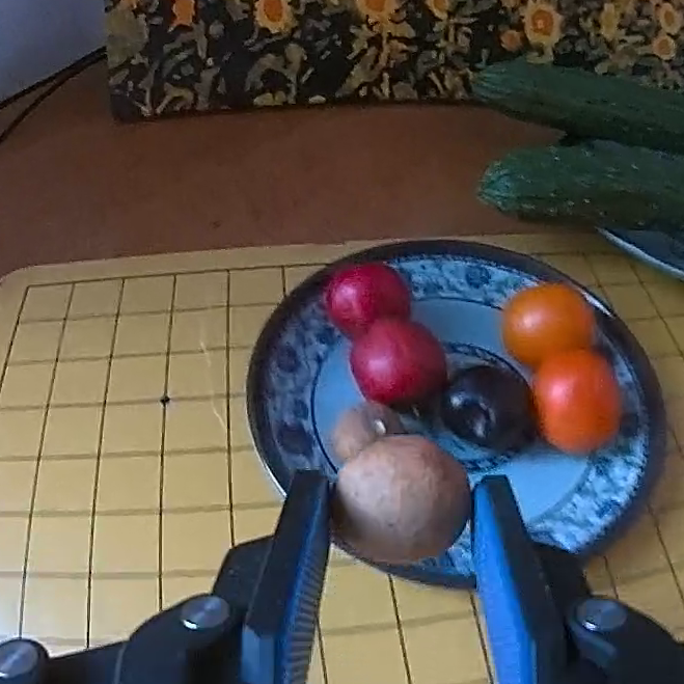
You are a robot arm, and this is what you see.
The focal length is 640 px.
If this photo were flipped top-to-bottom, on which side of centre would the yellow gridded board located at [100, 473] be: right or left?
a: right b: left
b: left
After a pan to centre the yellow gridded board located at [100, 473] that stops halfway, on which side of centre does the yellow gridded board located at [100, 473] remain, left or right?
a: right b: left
b: left
